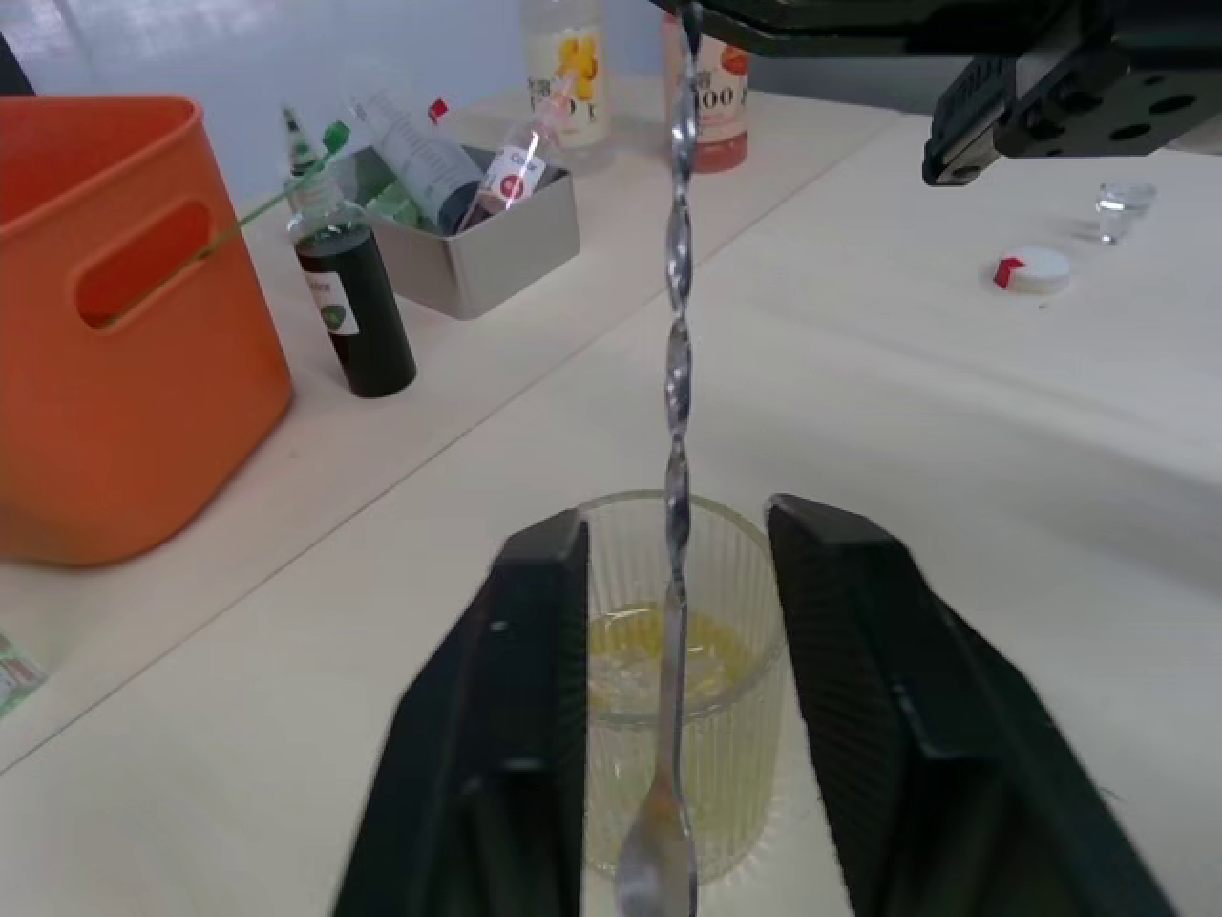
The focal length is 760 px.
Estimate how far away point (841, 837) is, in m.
0.07
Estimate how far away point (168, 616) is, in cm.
30.9
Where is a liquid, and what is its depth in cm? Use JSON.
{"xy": [375, 354], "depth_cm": 38.5}
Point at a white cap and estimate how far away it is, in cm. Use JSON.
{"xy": [1033, 268], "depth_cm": 41.0}
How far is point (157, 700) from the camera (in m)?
0.28
